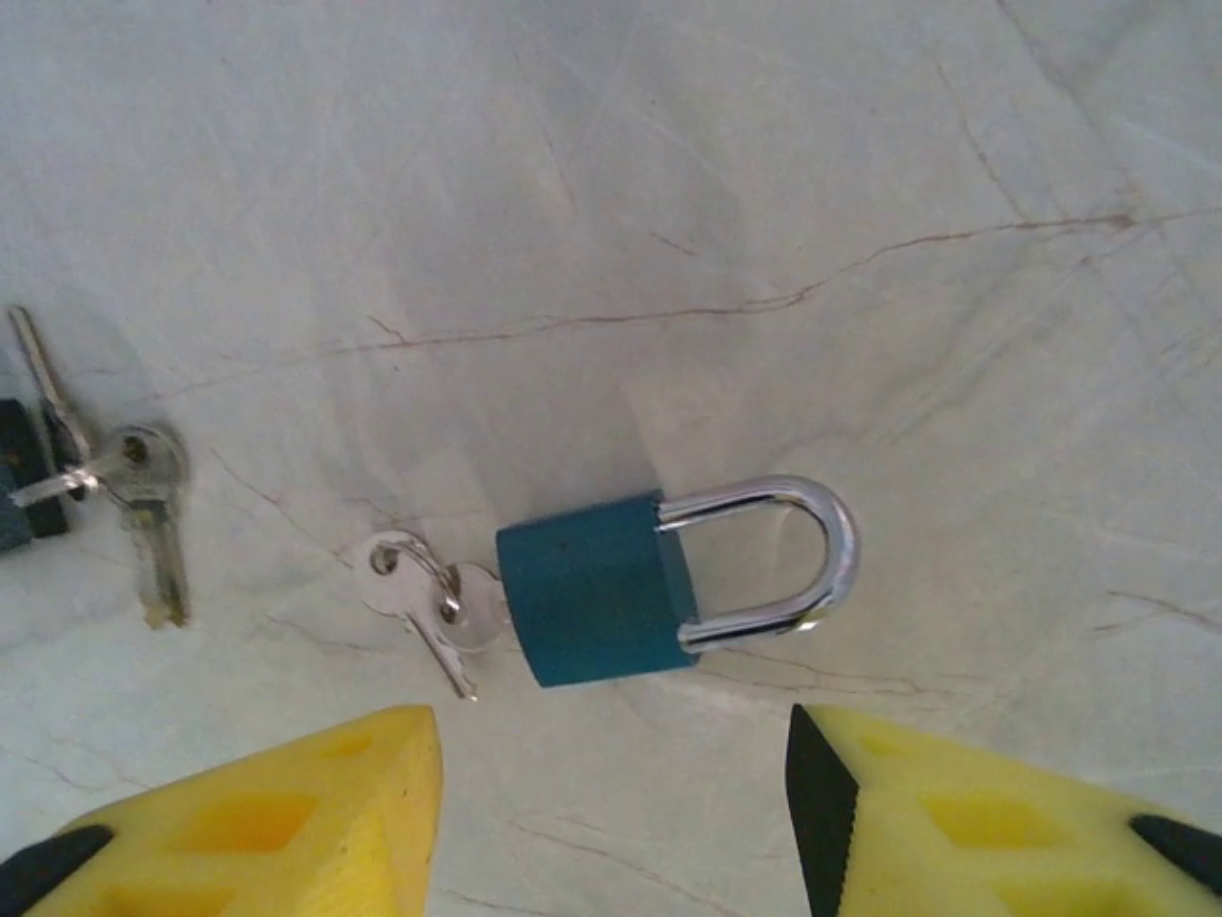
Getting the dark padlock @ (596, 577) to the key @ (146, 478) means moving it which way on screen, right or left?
left
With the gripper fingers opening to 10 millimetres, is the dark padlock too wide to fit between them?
Yes
